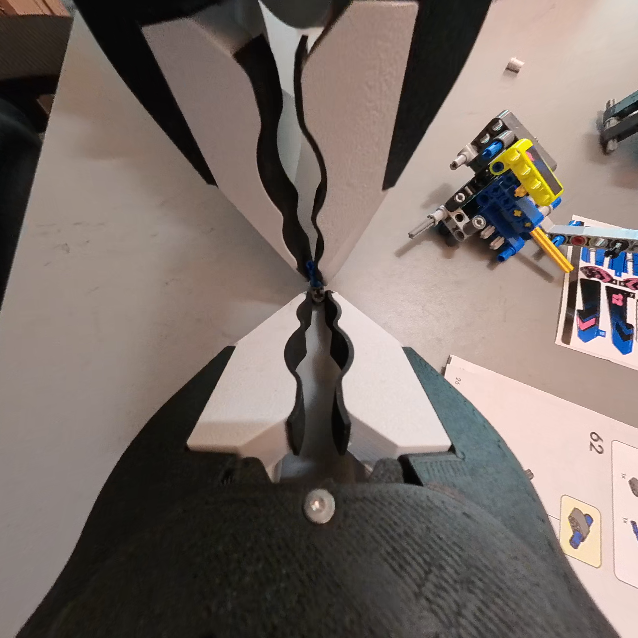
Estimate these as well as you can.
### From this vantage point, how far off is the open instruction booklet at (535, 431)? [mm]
130 millimetres

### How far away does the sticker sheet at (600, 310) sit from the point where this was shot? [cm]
14.7 centimetres

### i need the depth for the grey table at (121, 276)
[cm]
16.3 centimetres

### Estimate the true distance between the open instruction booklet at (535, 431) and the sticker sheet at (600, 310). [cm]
7.9 centimetres

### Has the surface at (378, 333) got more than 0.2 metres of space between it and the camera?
no

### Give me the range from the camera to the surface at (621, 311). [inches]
5.8 inches

